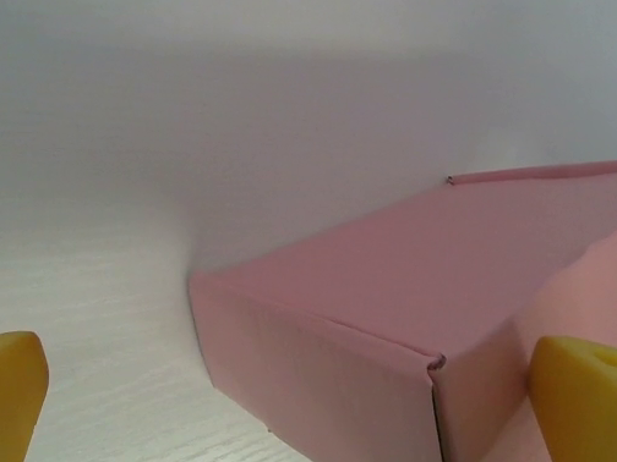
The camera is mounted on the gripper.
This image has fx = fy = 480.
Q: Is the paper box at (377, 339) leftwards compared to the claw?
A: No
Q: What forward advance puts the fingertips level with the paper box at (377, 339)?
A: 0.9 centimetres.
